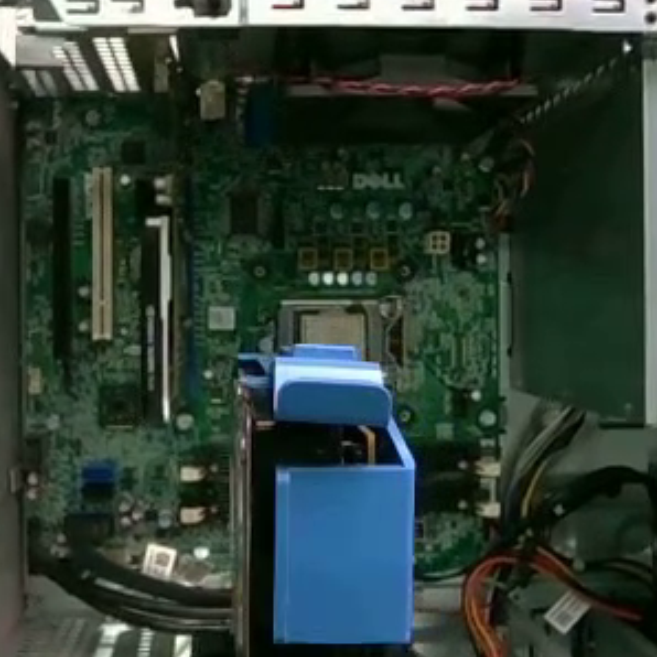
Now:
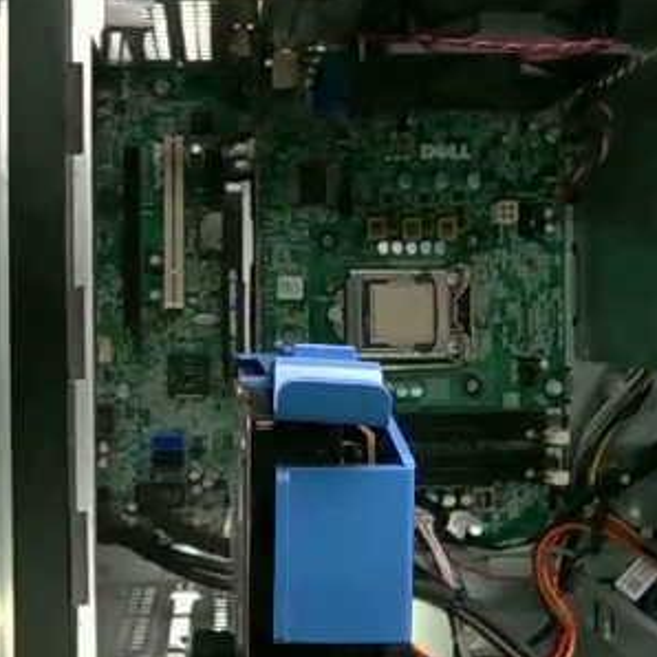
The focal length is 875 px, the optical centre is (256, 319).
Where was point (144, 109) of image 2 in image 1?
[75, 139]
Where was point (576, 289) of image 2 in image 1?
[511, 320]
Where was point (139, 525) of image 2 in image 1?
[69, 557]
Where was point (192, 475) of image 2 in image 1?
[123, 506]
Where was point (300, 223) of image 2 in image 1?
[232, 254]
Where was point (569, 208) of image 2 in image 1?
[505, 237]
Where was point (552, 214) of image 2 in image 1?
[484, 245]
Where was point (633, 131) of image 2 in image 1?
[558, 164]
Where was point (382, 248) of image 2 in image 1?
[313, 278]
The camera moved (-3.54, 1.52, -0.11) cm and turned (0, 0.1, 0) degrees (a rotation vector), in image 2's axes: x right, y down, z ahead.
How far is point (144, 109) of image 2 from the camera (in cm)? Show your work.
Match in image 1: (75, 139)
Lens distortion: small
With the camera's turn undone = (75, 139) rotated by (0, -0.1, 0) degrees = (73, 139)
Parallax in x = 73 - 144 = -71 px
Pixels from centre = 73 - 256 = -183 px
Depth = (focal length * move right - pixels from centre * move ahead) / parallax = (875 * (-3.54) - (-183) * (-0.11)) / (-71) = (-3097.5 - 20.13) / (-71) = -3117.63 / (-71) = 43.9 cm
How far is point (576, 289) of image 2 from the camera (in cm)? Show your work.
Match in image 1: (511, 320)
Lens distortion: small
With the camera's turn undone = (511, 320) rotated by (0, -0.1, 0) degrees = (509, 320)
Parallax in x = 509 - 576 = -67 px
Pixels from centre = 509 - 256 = 253 px
Depth = (focal length * move right - pixels from centre * move ahead) / parallax = (875 * (-3.54) - 253 * (-0.11)) / (-67) = (-3097.5 - (-27.83)) / (-67) = -3069.67 / (-67) = 45.8 cm
